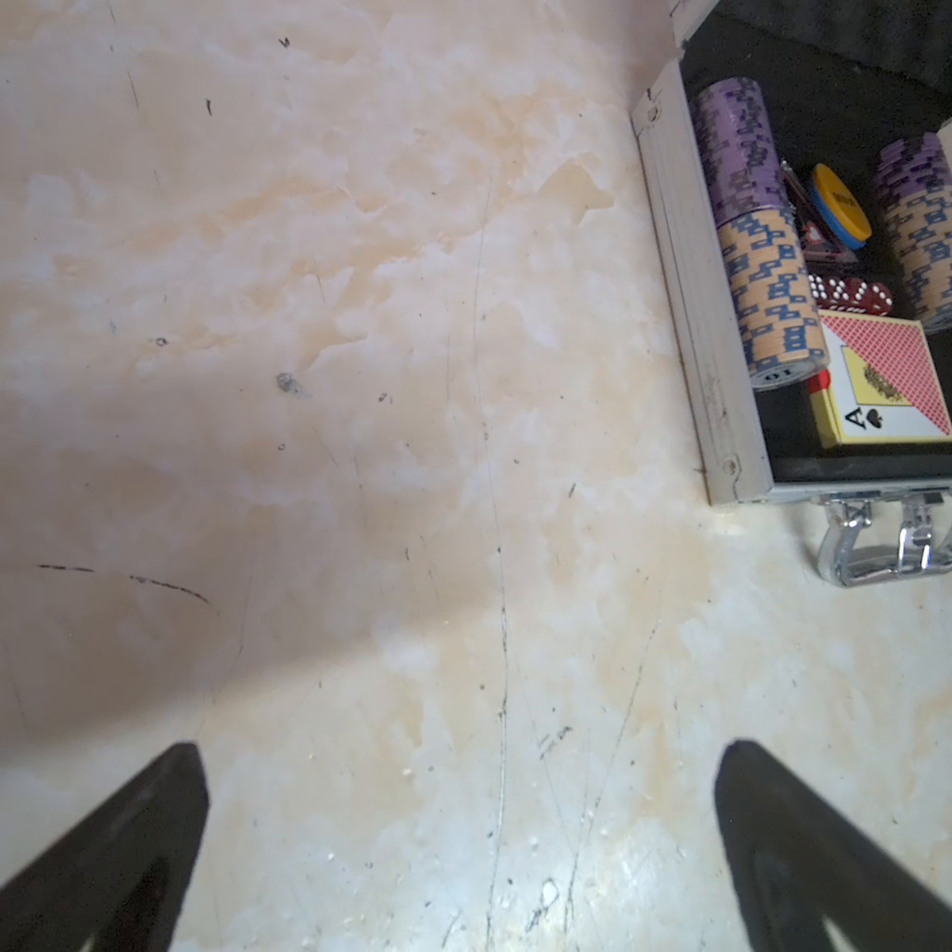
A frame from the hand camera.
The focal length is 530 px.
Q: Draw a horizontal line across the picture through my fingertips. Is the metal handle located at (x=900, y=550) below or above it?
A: above
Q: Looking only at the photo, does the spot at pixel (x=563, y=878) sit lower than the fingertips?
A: yes
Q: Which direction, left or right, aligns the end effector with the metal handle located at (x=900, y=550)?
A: right
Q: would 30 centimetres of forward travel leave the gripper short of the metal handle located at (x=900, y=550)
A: no
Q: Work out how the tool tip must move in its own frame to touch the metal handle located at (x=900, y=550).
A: right 22.2 centimetres, down 6.3 centimetres, forward 15.5 centimetres
